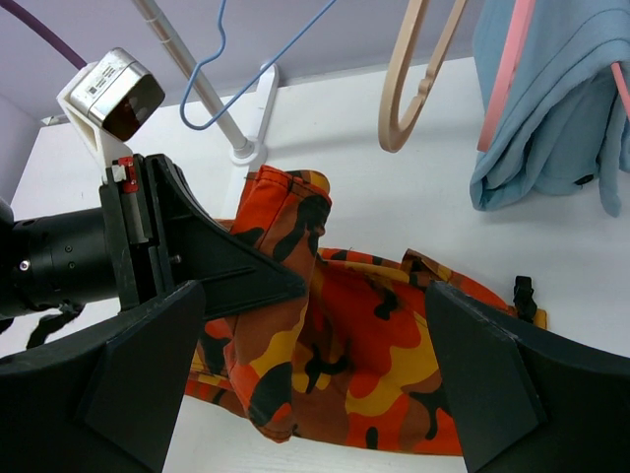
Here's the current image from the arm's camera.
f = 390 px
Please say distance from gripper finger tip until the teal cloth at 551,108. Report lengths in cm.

about 31.7 centimeters

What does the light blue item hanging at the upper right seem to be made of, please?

It seems to be made of soft woven fabric.

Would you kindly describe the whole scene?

A black robotic gripper is positioned over a camouflage-patterned fabric item lying on a white surface. Above it are hanger-like loops in blue, beige and pink, with a light blue cloth hanging at the upper right. A pale pole on a white base stands towards the back, in front of a light purple-grey wall.

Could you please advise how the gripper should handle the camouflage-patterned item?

Pinch a raised fold of the fabric gently but firmly, and lift it slowly so it doesn't slip or snag.

